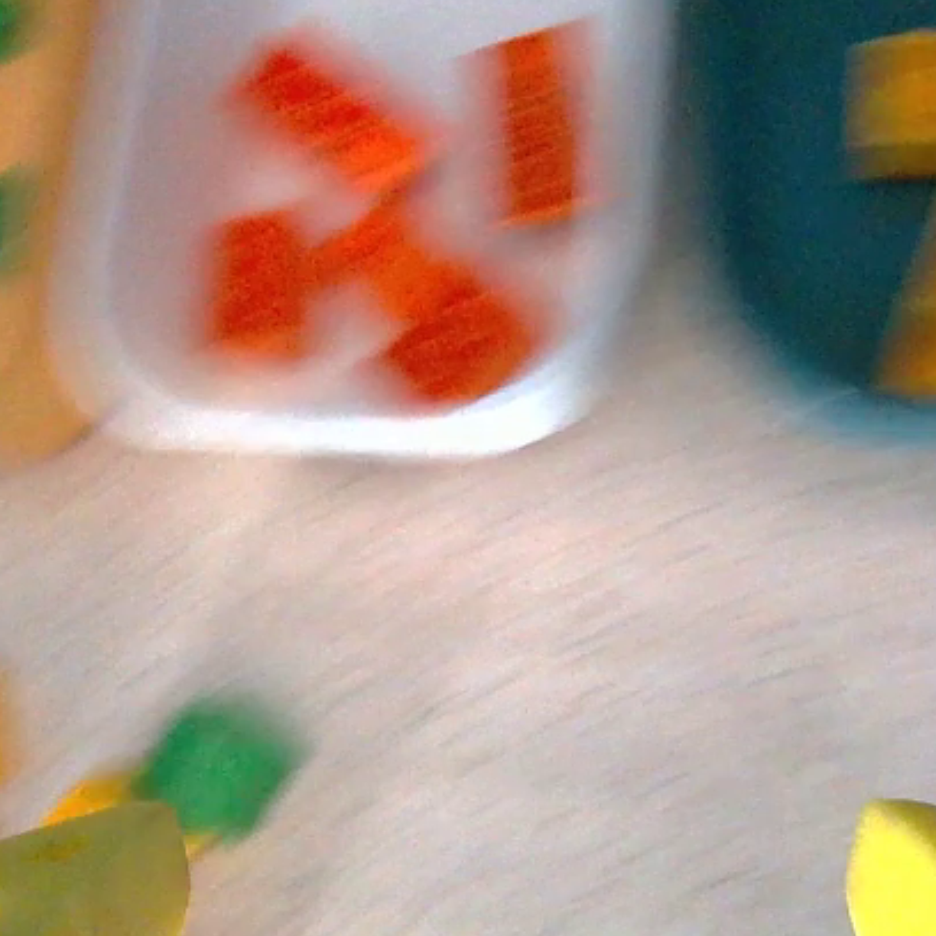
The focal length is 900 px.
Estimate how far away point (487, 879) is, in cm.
26.0
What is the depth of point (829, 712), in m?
0.242
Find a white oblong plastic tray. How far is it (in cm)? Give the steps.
Pixel: (143, 161)
Edges: (74, 206), (654, 206)
Size in the image = 654 − 74 = 580 px
True size ≈ 17.6 cm
Distance from the camera = focal length × true size ÷ size in the image = 900 × 17.6 ÷ 580 = 27.3 cm
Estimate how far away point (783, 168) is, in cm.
26.9
